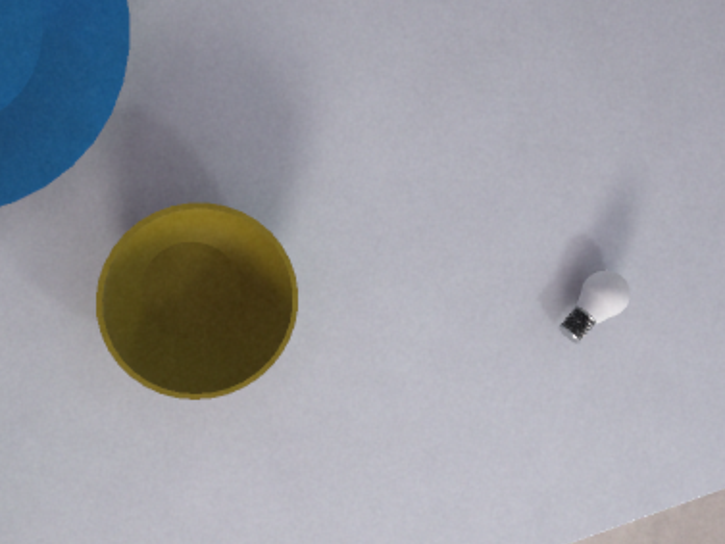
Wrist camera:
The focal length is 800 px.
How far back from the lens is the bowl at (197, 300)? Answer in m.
0.435
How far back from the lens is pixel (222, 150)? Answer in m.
0.432
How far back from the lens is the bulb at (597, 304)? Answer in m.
0.496
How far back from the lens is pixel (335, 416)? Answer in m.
0.476
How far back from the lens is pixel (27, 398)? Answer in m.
0.417
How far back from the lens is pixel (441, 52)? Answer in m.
0.464
